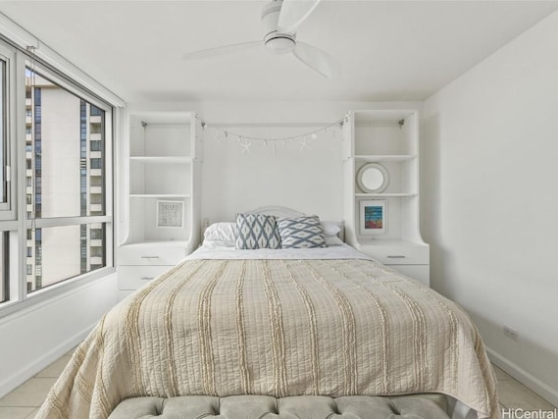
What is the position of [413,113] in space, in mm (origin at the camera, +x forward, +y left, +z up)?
(3164, -1303, 936)

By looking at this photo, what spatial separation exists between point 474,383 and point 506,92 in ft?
6.57

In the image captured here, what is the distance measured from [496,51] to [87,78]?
10.5 feet

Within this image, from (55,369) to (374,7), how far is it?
310 cm

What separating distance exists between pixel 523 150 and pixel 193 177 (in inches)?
104

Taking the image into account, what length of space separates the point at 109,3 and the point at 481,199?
2.84m

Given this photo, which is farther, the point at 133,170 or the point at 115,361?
the point at 133,170

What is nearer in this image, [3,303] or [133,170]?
[3,303]

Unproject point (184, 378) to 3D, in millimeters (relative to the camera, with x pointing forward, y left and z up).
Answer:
(1240, 369, -658)

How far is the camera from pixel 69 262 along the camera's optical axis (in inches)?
107

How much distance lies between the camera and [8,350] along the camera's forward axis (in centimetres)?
191

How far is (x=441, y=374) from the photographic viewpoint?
1.30 meters

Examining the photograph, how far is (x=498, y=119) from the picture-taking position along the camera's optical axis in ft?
7.73

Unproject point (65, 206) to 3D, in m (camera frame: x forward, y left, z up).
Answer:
(2.68, 1.83, 0.03)

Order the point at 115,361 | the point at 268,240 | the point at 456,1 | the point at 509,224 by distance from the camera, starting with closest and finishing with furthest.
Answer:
the point at 115,361, the point at 456,1, the point at 509,224, the point at 268,240

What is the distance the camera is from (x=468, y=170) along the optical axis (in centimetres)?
271

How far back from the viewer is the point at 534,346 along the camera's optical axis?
2.04 meters

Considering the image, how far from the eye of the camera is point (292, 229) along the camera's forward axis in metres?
2.92

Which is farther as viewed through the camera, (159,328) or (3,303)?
(3,303)

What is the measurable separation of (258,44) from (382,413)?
72.0 inches

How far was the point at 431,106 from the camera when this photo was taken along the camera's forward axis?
3.33 meters

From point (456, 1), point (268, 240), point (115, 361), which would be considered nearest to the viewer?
point (115, 361)

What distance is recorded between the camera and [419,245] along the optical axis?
3041 millimetres
